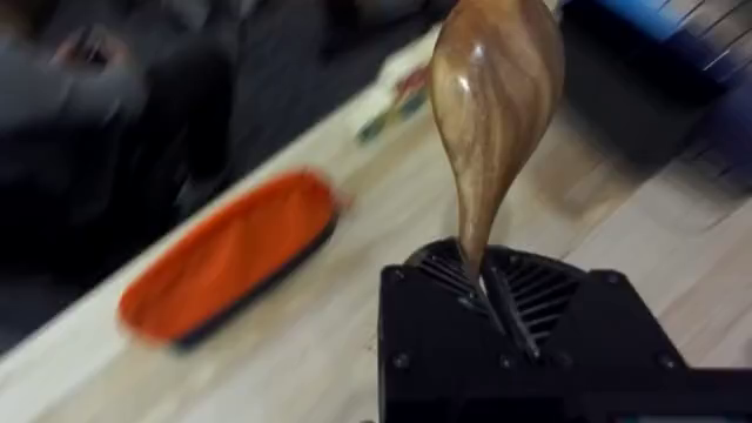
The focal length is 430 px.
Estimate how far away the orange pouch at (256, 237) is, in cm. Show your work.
Real span ~ 23.0 cm
Edge pixels: (135, 331), (326, 184)
Apparent span = sqrt((326 - 135)**2 + (331 - 184)**2) = 241 px
Distance from the camera = focal length * real span / apparent span = 430 * 23.0 / 241 = 41.0 cm
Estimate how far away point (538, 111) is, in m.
0.185
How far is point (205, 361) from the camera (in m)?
0.442
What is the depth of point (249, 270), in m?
0.428
